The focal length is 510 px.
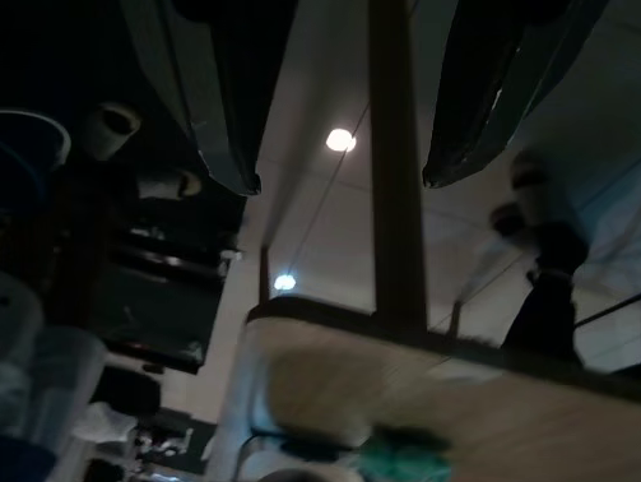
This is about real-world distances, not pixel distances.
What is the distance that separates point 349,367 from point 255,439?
10.56 inches

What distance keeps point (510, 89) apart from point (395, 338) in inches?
9.75

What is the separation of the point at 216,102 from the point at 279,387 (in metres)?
0.348

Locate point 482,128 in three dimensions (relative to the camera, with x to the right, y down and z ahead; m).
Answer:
(0.026, -0.018, 0.084)

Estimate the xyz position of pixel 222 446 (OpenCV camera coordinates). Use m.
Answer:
(-0.115, 0.241, 0.583)

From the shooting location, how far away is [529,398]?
1.093 feet

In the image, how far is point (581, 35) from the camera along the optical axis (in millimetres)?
69

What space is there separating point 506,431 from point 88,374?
2.644 ft

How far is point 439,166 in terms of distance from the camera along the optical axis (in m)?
0.101

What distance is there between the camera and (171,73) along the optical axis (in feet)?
0.236

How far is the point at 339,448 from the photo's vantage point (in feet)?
1.774

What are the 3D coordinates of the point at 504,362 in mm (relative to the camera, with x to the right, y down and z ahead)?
(112, 75, 313)

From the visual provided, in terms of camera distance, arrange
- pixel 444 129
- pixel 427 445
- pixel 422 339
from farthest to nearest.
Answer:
1. pixel 427 445
2. pixel 422 339
3. pixel 444 129

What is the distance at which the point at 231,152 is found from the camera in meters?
0.084

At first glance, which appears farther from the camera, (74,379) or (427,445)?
(74,379)

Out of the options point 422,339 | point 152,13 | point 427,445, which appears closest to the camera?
point 152,13

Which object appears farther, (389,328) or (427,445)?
(427,445)

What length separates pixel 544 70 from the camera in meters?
0.074

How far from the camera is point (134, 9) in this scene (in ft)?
0.216

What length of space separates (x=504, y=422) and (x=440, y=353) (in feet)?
0.387

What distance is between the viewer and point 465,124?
8.8cm

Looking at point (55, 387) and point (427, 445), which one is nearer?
point (427, 445)

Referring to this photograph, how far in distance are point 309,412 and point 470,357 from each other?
0.181 metres
